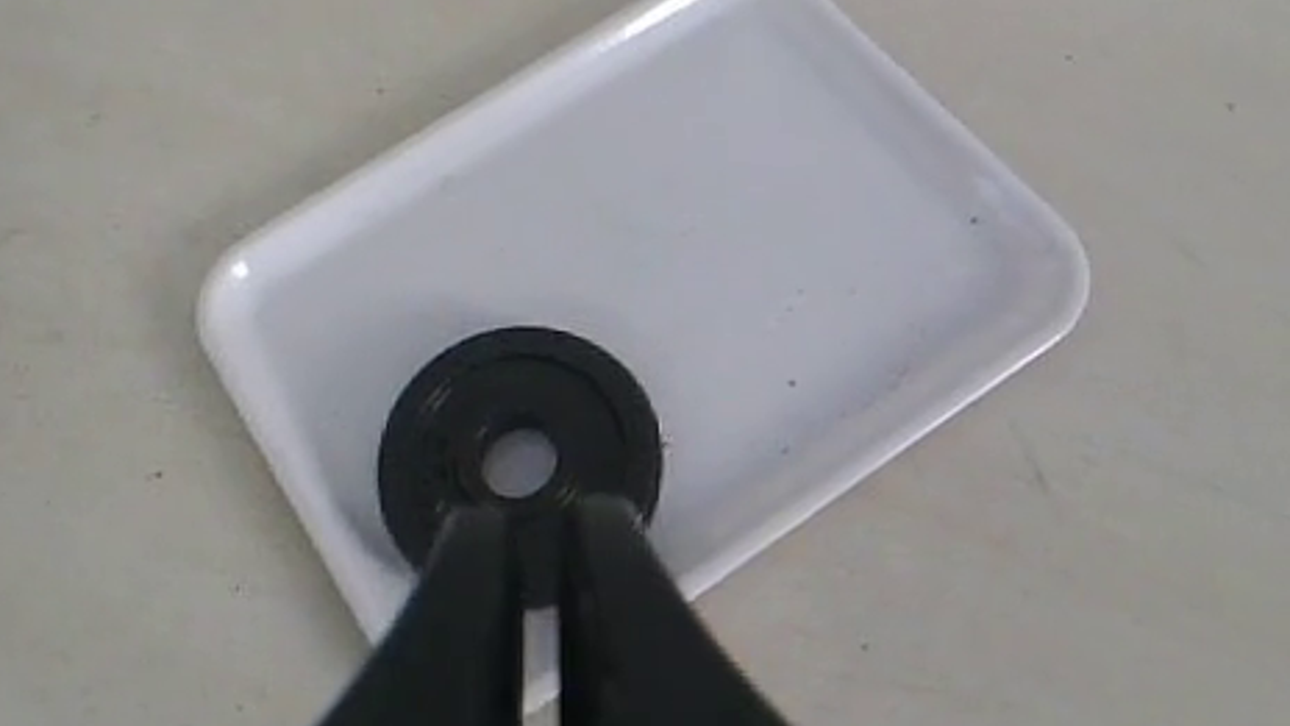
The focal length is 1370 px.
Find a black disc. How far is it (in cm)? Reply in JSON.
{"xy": [518, 379], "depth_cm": 46.4}
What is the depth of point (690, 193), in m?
0.510
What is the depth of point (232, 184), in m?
0.538
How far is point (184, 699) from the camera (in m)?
0.432
